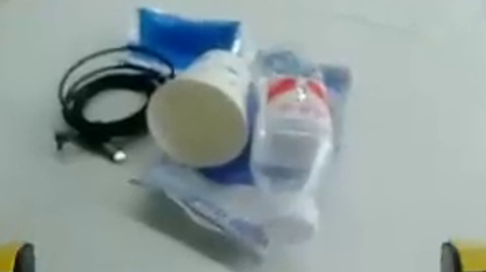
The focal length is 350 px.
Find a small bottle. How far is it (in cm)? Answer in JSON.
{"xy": [296, 125], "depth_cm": 21.9}
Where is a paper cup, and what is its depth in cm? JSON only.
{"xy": [196, 113], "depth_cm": 23.5}
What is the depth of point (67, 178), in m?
0.25
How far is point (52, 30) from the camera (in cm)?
45.6
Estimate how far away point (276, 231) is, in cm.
19.8
